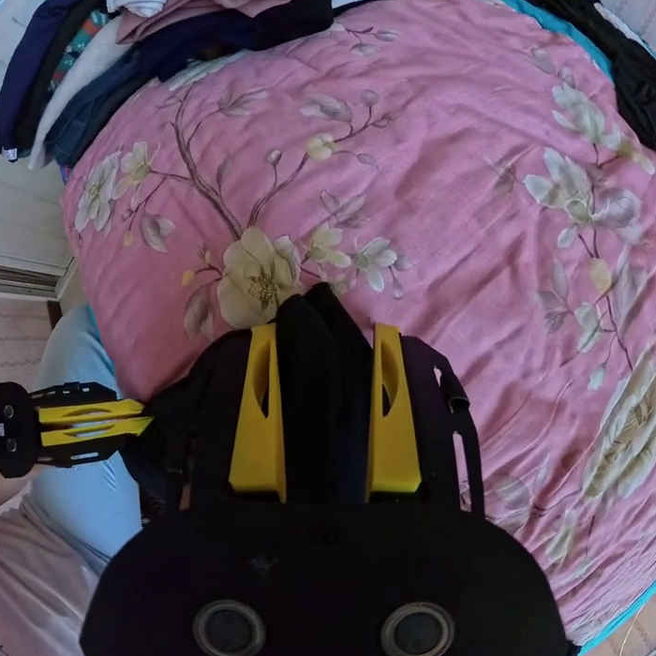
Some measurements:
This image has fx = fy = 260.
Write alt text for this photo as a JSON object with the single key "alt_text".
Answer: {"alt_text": "Wide-angle view of black grippers with yellow jaws over a pink floral bed cover, with folded clothes along the far edge."}
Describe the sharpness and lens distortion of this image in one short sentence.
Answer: The image is a little soft, with a wide-angle lens that bends the edges of the scene.
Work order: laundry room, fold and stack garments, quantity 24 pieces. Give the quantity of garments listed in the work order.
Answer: 24 pieces
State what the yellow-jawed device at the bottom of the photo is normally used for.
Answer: It is used for gripping and picking up objects.
dist the spot at (271,228) to the pink floral quilt @ (456,186)? Reply in plain English.
Answer: Around 17.6 cm, point to point.
Estimate how far the spot at (208,208) lies from the spot at (138,159) in the physical scene. Reply in plain English.
Answer: I'd say 18.3 cm.
